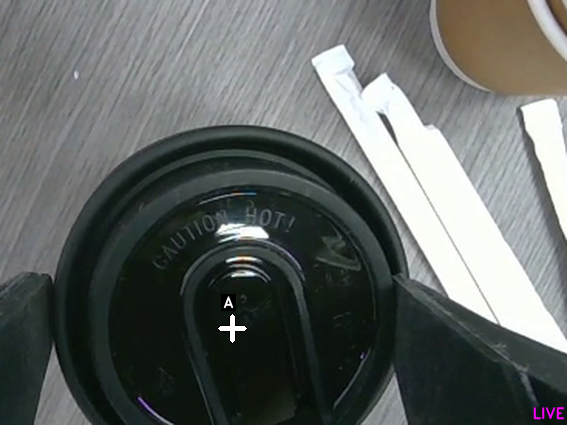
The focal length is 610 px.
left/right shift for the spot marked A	right 0.3cm
